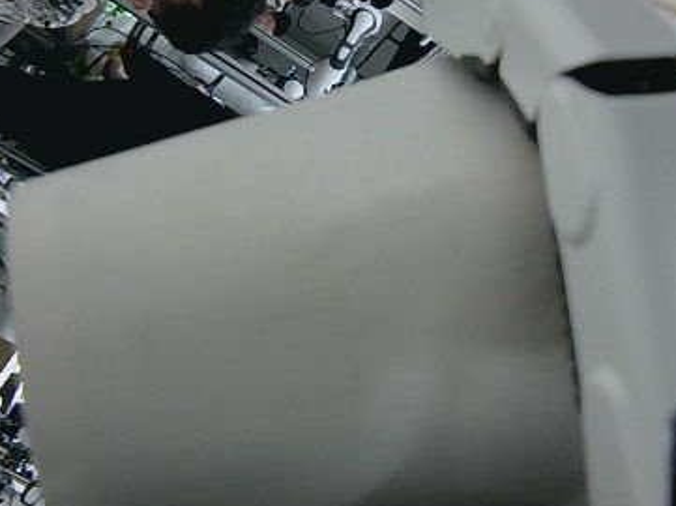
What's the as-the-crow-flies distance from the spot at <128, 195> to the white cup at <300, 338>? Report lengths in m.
0.037 meters
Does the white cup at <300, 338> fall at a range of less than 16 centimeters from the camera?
Yes
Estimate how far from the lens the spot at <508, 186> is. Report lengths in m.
0.119 meters
